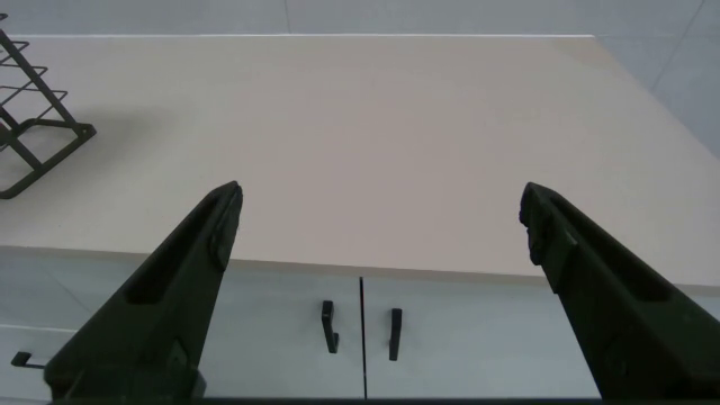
pixel (x=126, y=320) z distance from camera	7 cm
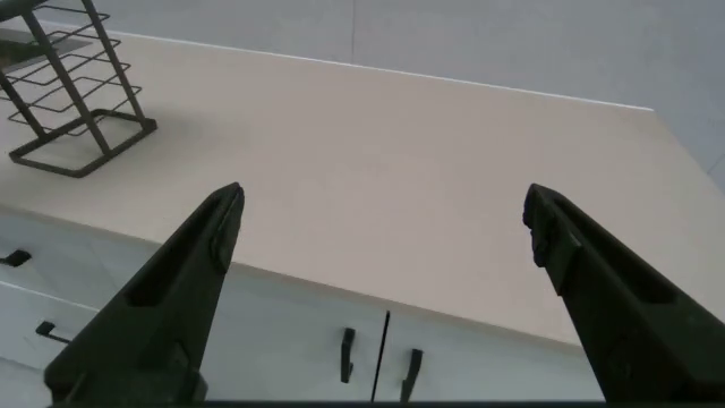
pixel (x=384, y=130) z distance from camera	58 cm
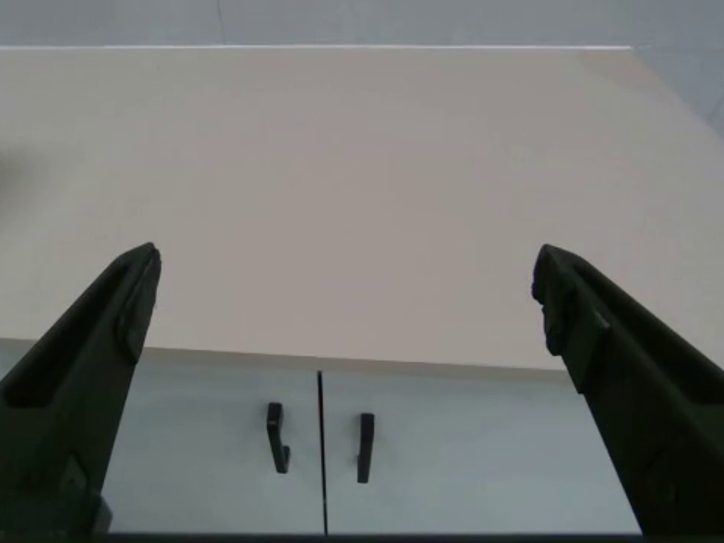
pixel (x=435, y=436) z distance from camera	45 cm
